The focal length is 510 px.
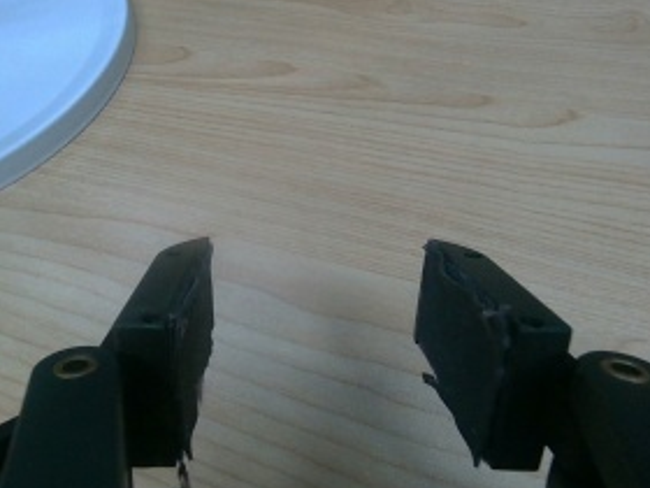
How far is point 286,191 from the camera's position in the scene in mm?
188

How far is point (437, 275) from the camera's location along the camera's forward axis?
0.309 feet

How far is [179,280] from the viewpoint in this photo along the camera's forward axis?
84mm

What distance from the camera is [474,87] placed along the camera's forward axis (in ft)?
0.73

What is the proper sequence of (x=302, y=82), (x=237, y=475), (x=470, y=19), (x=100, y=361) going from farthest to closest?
(x=470, y=19), (x=302, y=82), (x=237, y=475), (x=100, y=361)

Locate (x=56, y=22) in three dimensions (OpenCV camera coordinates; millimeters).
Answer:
(-125, -104, 225)

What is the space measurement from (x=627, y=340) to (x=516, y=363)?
108 millimetres

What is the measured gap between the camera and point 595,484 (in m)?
0.07

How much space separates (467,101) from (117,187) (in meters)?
0.15

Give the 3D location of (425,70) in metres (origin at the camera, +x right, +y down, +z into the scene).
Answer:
(0.043, -0.075, 0.229)

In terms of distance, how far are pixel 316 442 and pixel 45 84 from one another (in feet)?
0.59

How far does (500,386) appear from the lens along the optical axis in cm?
7.6

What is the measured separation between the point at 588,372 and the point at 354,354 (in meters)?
0.09

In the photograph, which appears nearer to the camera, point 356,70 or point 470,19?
point 356,70

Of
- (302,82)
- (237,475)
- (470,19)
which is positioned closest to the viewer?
(237,475)

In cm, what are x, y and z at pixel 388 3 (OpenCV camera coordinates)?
(3.1, -11.9, 25.7)

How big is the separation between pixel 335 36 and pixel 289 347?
157mm

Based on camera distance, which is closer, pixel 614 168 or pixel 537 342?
pixel 537 342

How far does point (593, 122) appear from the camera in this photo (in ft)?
0.70

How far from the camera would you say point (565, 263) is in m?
0.18

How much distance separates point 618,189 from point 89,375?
7.58 inches

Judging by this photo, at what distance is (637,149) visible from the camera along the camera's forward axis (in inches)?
8.13

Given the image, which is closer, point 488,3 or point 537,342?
point 537,342
